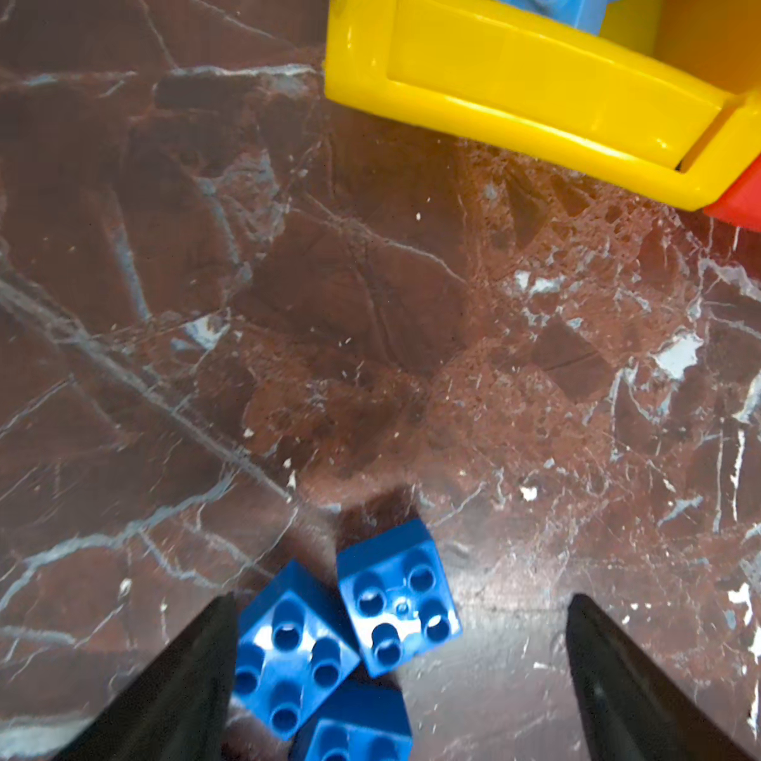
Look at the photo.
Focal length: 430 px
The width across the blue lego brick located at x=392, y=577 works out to 3 cm.
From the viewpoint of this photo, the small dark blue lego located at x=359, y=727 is 13 cm away.
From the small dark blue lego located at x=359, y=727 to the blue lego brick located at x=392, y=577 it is 4 cm.
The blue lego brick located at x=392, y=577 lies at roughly 13 cm from the camera.
